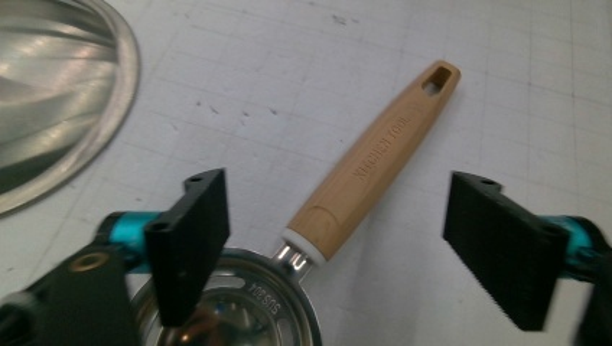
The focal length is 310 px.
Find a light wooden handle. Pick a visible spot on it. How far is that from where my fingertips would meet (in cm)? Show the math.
Where the fingertips would meet: at (332, 193), depth ≈ 11.4 cm
Light wooden handle: at (374, 154), depth ≈ 13.1 cm
Ahead = object depth - fingertip depth = 13.1 - 11.4 = 1.7 cm
Right of the fingertips ≈ 1.9 cm
Down from the fingertips ≈ -1.5 cm
Distance = √(ahead² + right² + down²) = √(1.7² + 1.9² + (-1.5)²) = 3.0 cm
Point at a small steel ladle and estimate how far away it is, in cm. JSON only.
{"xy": [238, 309], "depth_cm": 11.7}
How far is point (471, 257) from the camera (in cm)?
8.5
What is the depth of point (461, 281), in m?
0.131
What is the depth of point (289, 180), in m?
0.146
